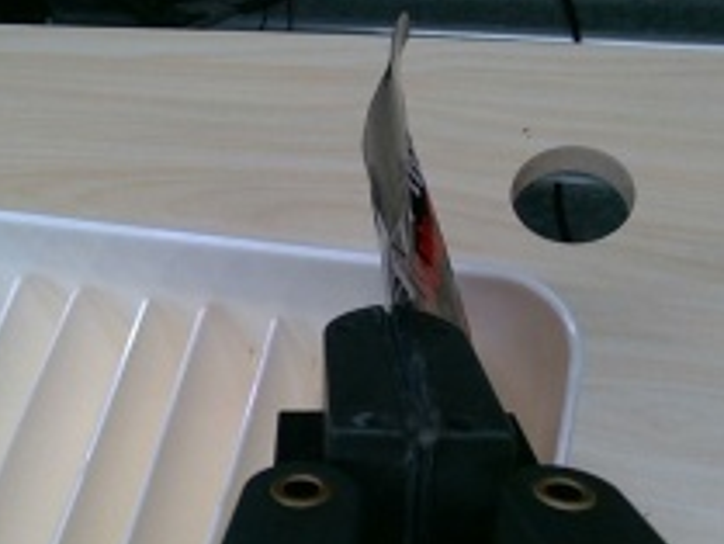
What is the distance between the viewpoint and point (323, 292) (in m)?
0.235

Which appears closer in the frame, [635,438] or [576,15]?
[635,438]

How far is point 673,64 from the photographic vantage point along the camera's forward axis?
34.9 centimetres

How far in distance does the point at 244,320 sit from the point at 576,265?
13.8 centimetres

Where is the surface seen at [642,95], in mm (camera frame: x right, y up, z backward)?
(123, 77, -344)

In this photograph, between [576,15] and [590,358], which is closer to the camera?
[590,358]

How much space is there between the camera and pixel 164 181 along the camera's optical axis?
1.195 ft

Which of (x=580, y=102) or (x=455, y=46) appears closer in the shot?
(x=580, y=102)

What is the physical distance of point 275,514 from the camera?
66mm

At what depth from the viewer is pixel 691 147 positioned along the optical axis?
327 millimetres

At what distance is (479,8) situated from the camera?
1.238 metres

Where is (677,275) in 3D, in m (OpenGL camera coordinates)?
(0.121, -0.002, -0.299)

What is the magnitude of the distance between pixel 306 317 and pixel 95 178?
181 mm

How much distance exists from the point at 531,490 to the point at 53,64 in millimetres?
422

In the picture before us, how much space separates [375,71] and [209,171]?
3.76 inches

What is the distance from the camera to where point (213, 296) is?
0.251 meters

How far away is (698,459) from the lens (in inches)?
10.39

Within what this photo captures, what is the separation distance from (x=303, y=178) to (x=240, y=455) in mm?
162

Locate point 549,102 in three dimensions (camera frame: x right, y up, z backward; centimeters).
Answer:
(8.4, 7.6, -35.0)

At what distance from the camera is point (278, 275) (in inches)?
9.13

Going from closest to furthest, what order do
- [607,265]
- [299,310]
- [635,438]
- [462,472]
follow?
[462,472] < [299,310] < [635,438] < [607,265]

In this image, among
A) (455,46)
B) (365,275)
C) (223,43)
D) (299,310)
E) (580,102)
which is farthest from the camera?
(223,43)

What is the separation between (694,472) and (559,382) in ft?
0.328
